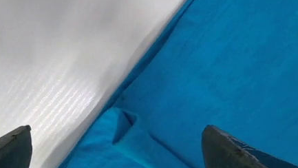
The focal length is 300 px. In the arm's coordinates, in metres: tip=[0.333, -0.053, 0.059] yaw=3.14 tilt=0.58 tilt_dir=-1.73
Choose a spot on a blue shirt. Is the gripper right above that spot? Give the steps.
Blue shirt: at (293, 49)
Going straight down, the gripper lands at: (109, 105)
Gap right in the image ≈ 0.123 m
Gap up in the image ≈ 0.034 m
Image right, in the arm's axes = (cos(yaw), sin(yaw)) = (cos(3.14), sin(3.14)) = (-1.000, 0.002)
Image up, in the arm's axes = (-sin(yaw), cos(yaw)) = (-0.002, -1.000)
Move = gap right × image right + gap up × image up = 0.123 × (-1.000, 0.002) + 0.034 × (-0.002, -1.000) = (-0.123, -0.034) m
Goal = tip + move = (0.333, -0.053) + (-0.123, -0.034) = (0.210, -0.087) m
Length of the move = √((-0.123)² + (-0.034)²) = 0.128 m
Lined up (within 0.02 m)? 0.128 ≥ 0.02, so no
